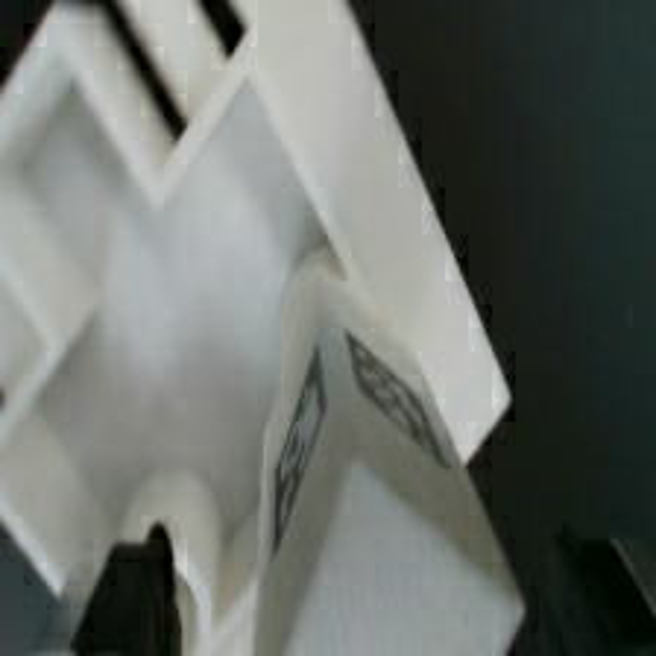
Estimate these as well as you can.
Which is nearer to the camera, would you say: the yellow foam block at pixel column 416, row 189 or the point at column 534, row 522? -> The camera can't see the yellow foam block from here.
i need the depth for the point at column 136, row 136
(Unit: centimeters) -> I'd estimate 11.6 cm.
